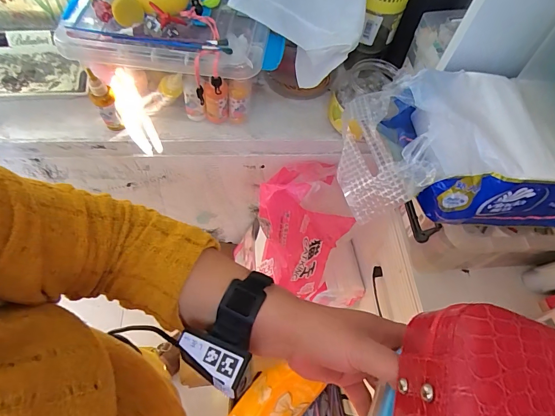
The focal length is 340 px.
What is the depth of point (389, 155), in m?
0.323
